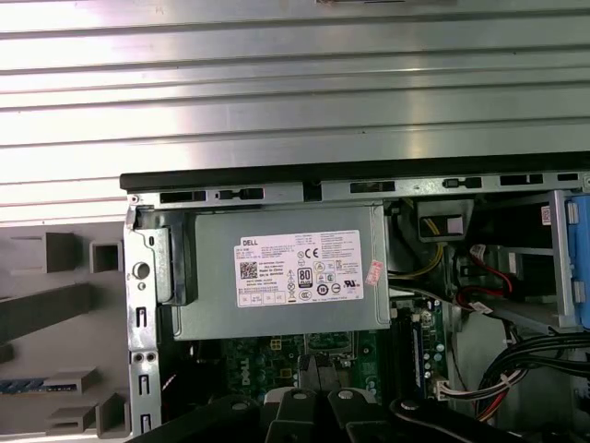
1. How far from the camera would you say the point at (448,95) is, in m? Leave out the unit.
0.391
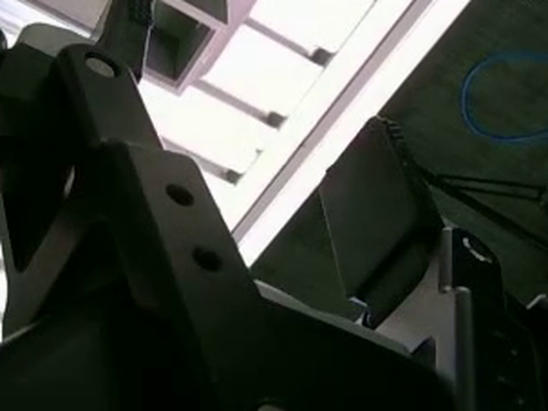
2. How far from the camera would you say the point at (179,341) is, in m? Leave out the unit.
0.072
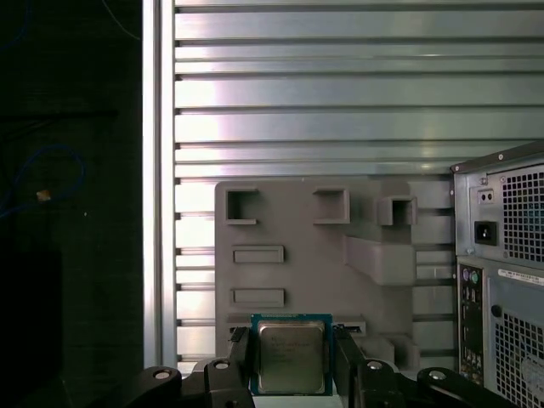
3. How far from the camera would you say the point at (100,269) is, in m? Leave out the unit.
1.209
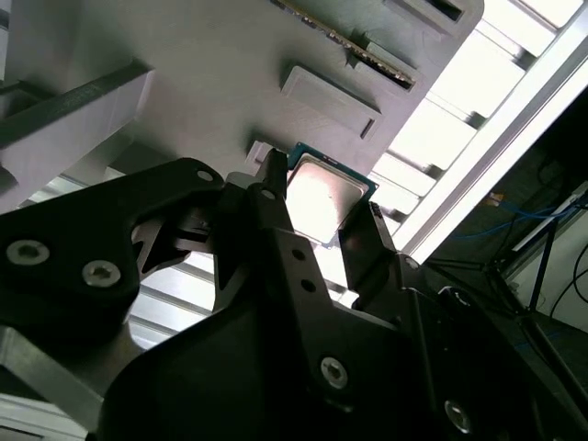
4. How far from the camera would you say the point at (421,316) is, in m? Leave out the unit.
0.089
